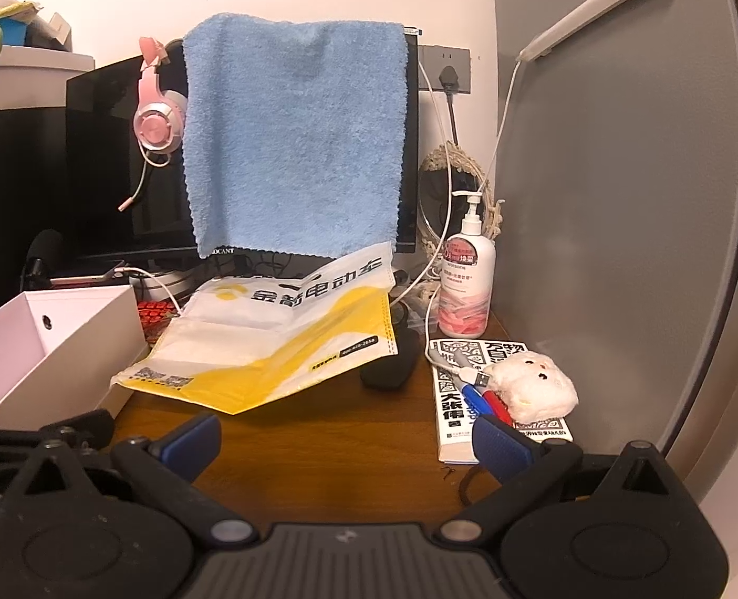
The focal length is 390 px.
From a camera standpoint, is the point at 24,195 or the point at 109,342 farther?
the point at 24,195

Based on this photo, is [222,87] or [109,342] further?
[222,87]

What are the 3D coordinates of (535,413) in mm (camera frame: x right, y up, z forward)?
(148, -98, 310)

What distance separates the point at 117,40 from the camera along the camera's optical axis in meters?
0.548

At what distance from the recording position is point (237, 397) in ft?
1.075

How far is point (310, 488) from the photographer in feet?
0.956

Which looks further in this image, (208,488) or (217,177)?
(217,177)

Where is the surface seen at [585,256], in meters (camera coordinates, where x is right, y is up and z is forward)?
(0.216, 0.045, 0.345)

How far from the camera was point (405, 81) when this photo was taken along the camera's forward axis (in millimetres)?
506

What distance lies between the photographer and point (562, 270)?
1.298ft

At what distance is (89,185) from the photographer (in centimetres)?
52.9

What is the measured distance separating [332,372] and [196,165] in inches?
14.85

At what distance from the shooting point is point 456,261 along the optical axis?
493 millimetres

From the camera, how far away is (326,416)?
38.2 cm

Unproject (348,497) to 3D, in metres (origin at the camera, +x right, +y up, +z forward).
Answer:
(-0.015, -0.159, 0.285)

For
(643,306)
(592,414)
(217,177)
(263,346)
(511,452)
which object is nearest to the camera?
(511,452)

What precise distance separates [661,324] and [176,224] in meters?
0.645

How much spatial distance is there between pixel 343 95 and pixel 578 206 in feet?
1.160

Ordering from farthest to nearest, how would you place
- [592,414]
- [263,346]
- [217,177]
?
[217,177], [263,346], [592,414]

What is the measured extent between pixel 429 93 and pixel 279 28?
295 mm

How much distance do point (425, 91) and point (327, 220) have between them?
0.312 m

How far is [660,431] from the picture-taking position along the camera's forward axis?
21.7 cm

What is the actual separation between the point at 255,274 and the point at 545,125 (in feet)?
1.708
